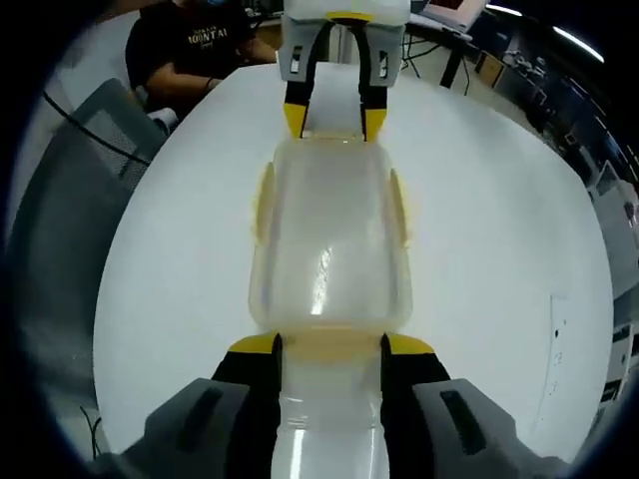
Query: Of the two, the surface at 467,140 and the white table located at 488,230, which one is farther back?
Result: surface at 467,140
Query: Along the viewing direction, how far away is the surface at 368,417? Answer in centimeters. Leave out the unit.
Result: 11.1
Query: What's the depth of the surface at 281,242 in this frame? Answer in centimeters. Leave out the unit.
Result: 15.5
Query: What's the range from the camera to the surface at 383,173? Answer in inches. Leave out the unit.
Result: 7.4
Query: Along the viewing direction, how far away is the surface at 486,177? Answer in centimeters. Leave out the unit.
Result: 21.2
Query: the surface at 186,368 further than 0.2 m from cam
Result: nope
